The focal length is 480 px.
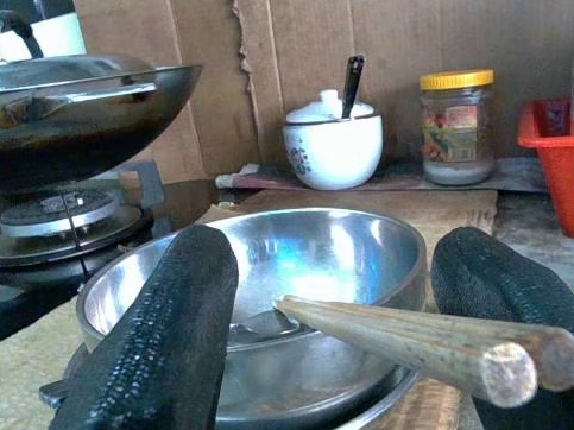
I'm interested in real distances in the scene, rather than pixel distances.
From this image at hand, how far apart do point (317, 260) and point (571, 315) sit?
18.8 centimetres

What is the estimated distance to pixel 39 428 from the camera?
22.0 centimetres

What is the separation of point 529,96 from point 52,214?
1.726 feet

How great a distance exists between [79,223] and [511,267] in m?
0.494

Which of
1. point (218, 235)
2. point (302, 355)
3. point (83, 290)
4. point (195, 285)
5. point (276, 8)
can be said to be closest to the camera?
point (195, 285)

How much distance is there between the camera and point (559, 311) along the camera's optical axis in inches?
2.61

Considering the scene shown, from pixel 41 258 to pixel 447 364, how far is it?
0.480 meters

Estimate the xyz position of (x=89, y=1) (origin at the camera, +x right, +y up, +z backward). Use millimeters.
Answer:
(-297, 321, -721)

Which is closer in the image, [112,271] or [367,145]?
[112,271]

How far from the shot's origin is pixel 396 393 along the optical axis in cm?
17.1

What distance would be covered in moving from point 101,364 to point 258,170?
24.40 inches

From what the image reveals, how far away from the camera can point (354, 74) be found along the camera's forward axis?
0.455 m

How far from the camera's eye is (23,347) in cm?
29.6

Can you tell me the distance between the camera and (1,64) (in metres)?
0.436

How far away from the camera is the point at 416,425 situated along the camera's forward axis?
0.189 m

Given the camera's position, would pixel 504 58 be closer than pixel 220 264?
No

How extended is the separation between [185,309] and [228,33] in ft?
2.184

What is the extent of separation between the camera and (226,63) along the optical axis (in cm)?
69.3

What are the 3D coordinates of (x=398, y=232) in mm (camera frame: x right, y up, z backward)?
(51, -8, -221)

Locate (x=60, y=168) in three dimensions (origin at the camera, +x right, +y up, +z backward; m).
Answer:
(-0.204, 0.042, -0.436)

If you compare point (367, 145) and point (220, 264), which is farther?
point (367, 145)

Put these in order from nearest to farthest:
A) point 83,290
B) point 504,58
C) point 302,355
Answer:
1. point 302,355
2. point 83,290
3. point 504,58

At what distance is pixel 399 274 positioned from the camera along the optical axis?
0.719 ft
